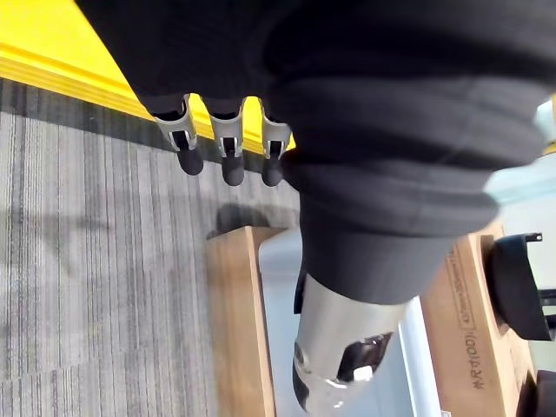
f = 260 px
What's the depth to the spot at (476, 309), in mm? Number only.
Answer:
322
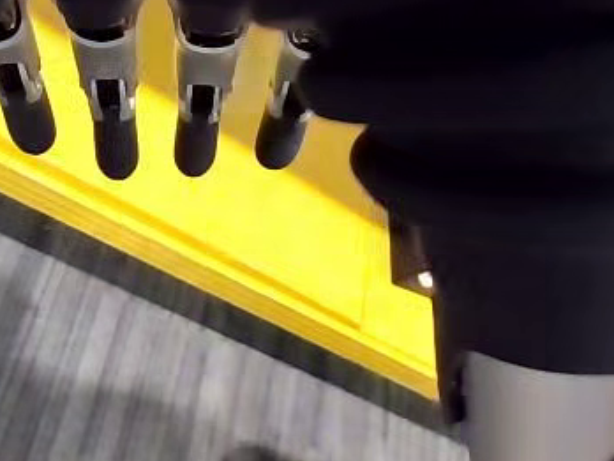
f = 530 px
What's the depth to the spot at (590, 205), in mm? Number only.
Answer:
54
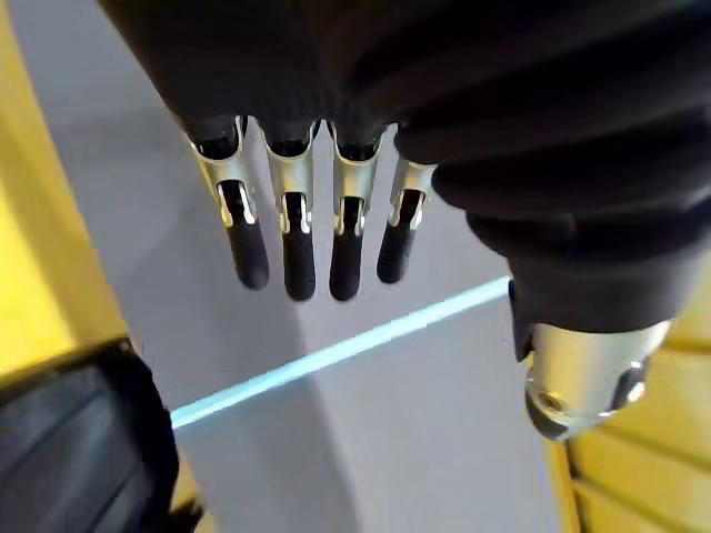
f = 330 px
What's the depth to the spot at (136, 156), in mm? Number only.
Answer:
514
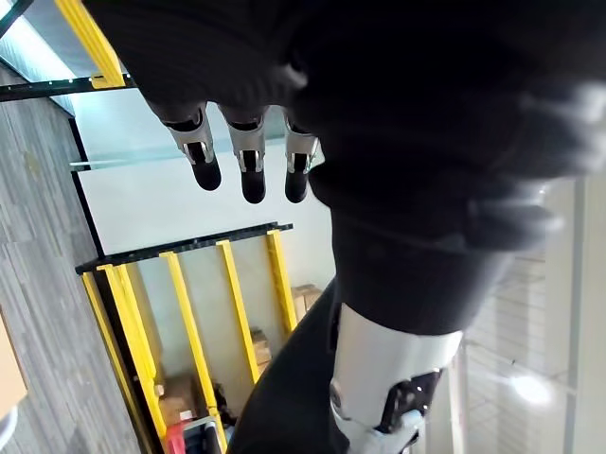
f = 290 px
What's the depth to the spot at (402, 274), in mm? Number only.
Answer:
77
